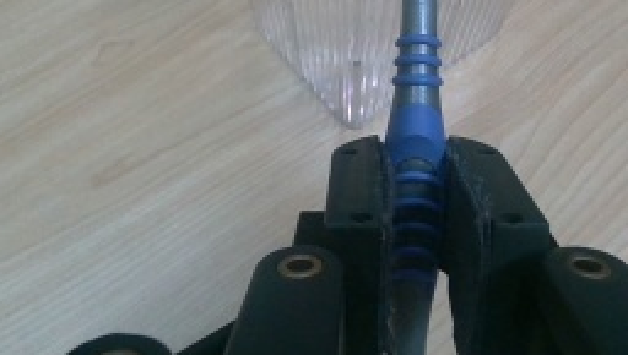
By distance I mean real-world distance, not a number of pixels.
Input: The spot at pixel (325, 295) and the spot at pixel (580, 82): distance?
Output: about 22.6 centimeters
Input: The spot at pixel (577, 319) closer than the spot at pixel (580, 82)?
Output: yes
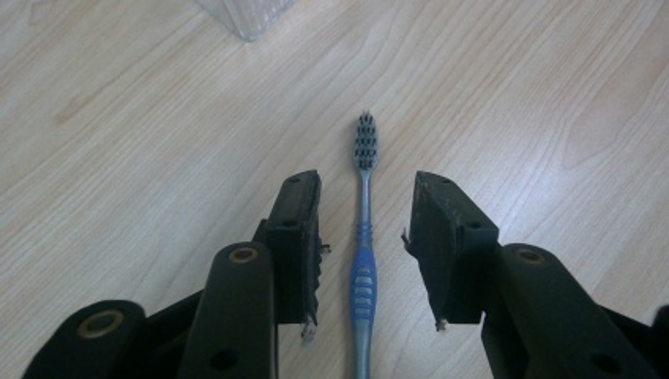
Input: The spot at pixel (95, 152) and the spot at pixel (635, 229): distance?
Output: about 28.2 centimeters
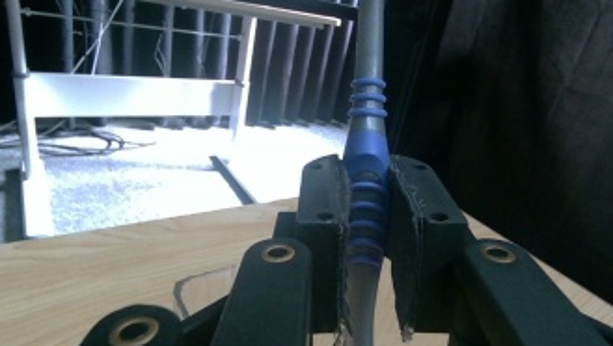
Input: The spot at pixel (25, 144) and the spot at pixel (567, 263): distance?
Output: about 177.1 centimeters
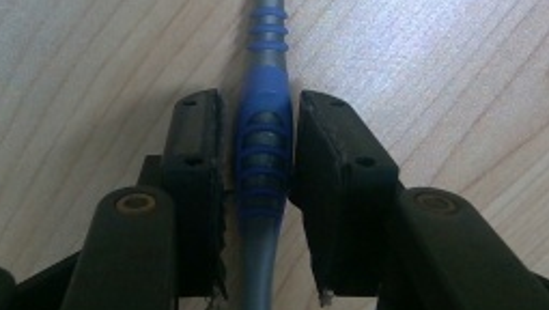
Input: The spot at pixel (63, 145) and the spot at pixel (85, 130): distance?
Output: about 0.6 centimeters
